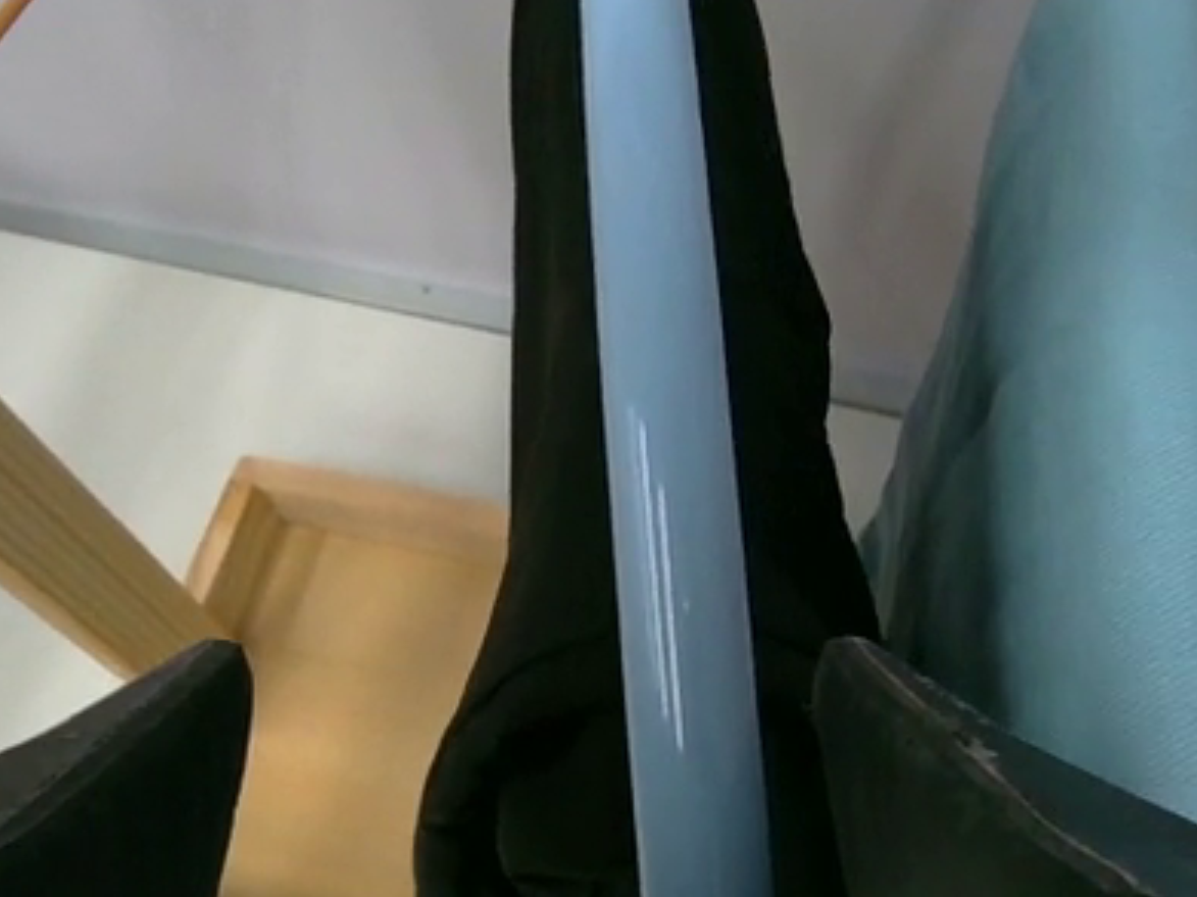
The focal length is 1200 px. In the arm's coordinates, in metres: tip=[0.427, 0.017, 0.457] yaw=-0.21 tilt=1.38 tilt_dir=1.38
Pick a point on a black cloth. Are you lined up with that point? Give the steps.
Black cloth: pixel (531, 769)
Spot straight below the gripper: (571, 780)
Offset right in the image ≈ -0.007 m
Offset up in the image ≈ 0.003 m
Image right, in the arm's axes = (cos(yaw), sin(yaw)) = (cos(-0.21), sin(-0.21)) = (0.978, -0.208)
Image up, in the arm's axes = (-sin(yaw), cos(yaw)) = (0.208, 0.978)
Move = offset right × image right + offset up × image up = -0.007 × (0.978, -0.208) + 0.003 × (0.208, 0.978) = (-0.006, 0.004) m
New position = tip + move = (0.427, 0.017) + (-0.006, 0.004) = (0.421, 0.021) m
Distance to move = √((-0.006)² + 0.004²) = 0.007 m
Lined up (within 0.02 m)? 0.007 < 0.02, so yes
